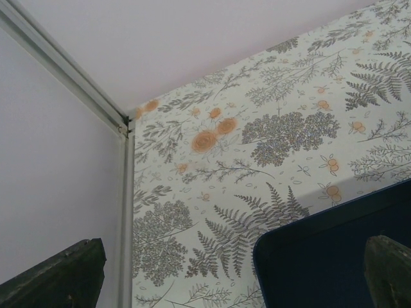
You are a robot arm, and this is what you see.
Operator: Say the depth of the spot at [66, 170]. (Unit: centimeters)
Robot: Maybe 39.8 centimeters.
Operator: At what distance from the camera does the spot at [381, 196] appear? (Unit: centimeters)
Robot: It's 23.1 centimeters away.
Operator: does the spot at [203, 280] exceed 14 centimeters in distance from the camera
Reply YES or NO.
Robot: YES.
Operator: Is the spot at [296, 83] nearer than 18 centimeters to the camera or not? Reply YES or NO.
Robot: NO.
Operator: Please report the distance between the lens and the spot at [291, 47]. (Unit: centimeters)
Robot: Approximately 45.9 centimeters.
